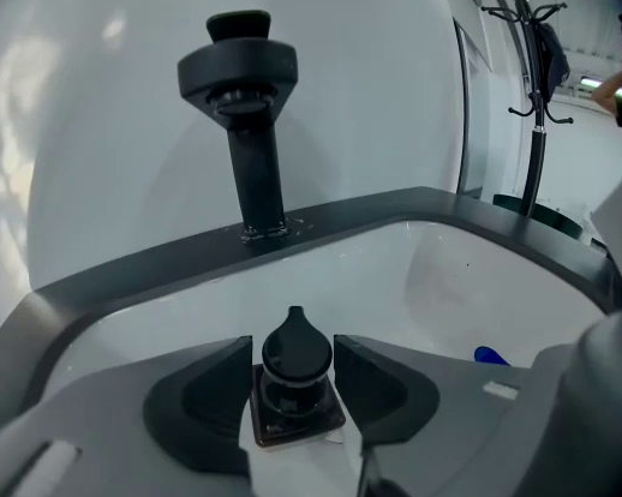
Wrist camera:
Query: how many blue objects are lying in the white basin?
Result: just one
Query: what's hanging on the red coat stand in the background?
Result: the coat stand is actually black, and something dark is hanging on it.
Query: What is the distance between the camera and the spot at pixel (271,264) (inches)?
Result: About 5.9 inches.
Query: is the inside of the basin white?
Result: yes, it's white
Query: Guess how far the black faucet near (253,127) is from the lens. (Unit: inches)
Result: About 5.2 inches.
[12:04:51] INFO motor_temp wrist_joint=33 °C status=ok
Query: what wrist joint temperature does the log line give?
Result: the log gives a wrist joint temperature of 33 °C.
